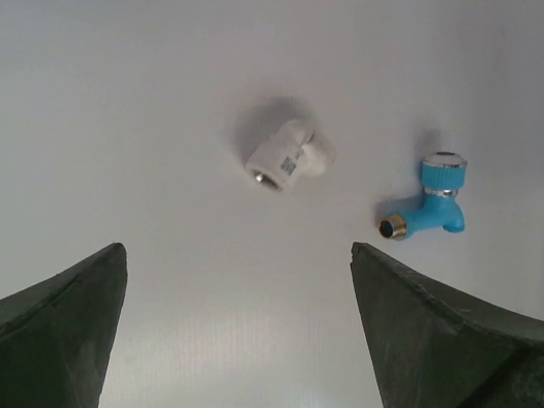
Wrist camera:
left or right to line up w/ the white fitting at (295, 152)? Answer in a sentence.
In the photo, the white fitting at (295, 152) is found to the right of the gripper.
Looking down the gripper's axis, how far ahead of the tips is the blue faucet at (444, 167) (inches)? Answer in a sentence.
For the fingertips to be even with the blue faucet at (444, 167), the arm must advance 6.8 inches.
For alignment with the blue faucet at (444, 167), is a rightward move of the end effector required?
Yes.
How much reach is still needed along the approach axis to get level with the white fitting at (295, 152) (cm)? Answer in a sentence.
The forward distance from the fingertips along the gripper's pointing direction to the white fitting at (295, 152) is 12.7 centimetres.
